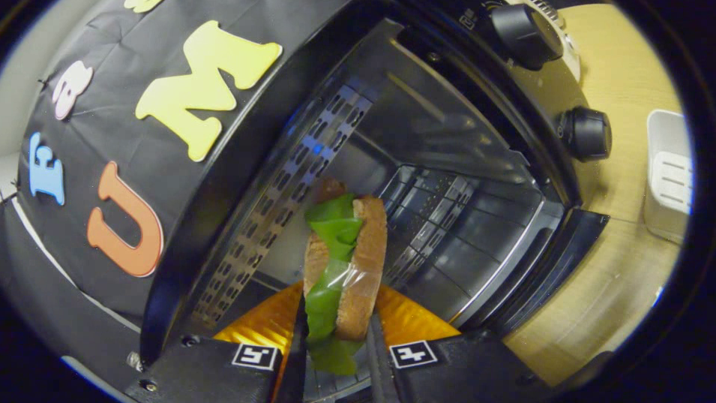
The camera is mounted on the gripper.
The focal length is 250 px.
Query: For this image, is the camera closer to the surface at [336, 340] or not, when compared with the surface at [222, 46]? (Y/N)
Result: Y
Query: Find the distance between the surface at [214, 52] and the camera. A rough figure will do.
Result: Looking through the camera, the surface at [214, 52] is about 39 centimeters away.
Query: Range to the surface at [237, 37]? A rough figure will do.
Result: Looking through the camera, the surface at [237, 37] is about 39 centimeters away.
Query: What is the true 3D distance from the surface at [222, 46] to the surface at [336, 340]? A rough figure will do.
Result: The Euclidean distance from the surface at [222, 46] to the surface at [336, 340] measures 66 centimeters.
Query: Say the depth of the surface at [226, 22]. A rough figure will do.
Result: Seen from the camera, the surface at [226, 22] lies at a depth of 37 centimeters.
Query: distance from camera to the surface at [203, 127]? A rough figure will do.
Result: The depth of the surface at [203, 127] is 42 centimeters.
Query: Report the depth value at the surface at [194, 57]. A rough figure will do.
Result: In this image, the depth of the surface at [194, 57] is roughly 39 centimeters.
